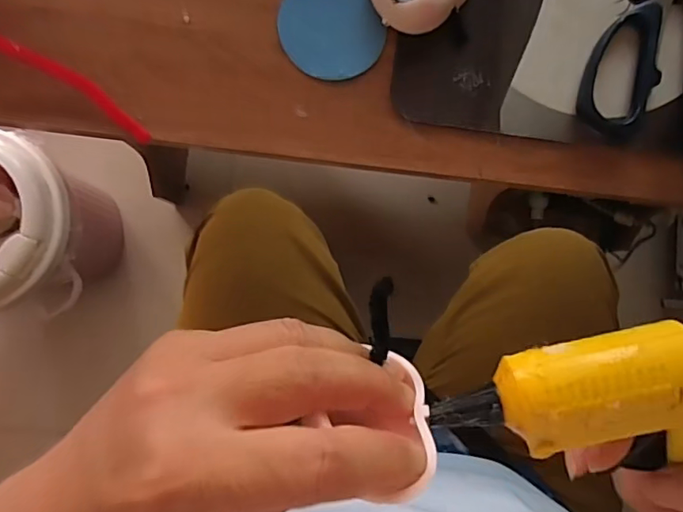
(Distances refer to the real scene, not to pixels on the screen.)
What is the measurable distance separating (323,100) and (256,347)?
0.160m

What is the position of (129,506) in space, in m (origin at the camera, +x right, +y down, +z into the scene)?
(-0.055, 0.065, 0.146)

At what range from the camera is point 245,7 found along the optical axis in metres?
0.289

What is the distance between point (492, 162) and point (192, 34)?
177 mm

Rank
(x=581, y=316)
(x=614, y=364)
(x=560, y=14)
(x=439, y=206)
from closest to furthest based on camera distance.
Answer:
(x=614, y=364), (x=560, y=14), (x=581, y=316), (x=439, y=206)

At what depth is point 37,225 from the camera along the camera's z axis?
0.692m

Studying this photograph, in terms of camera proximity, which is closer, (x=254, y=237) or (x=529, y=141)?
(x=529, y=141)

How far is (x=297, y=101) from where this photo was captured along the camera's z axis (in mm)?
288

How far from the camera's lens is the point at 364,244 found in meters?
1.040

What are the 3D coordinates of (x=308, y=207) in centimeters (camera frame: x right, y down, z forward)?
(-6.1, -9.4, 102.3)

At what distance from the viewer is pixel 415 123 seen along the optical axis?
0.287 metres

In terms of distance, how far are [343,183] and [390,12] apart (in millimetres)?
743

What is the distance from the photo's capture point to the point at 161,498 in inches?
5.71

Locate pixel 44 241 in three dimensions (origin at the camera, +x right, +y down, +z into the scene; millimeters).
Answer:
(-369, -19, 699)

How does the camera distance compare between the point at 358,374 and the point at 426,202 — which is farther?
the point at 426,202

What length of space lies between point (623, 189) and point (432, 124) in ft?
0.378

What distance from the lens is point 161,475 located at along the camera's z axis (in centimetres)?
14.5

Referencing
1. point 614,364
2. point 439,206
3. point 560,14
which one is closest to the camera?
point 614,364

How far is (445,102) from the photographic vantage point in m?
0.286

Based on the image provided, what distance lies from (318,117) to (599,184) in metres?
0.163

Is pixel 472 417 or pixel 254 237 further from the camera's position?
pixel 254 237

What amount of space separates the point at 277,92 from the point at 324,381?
17.6 centimetres

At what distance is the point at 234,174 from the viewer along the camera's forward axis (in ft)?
3.301
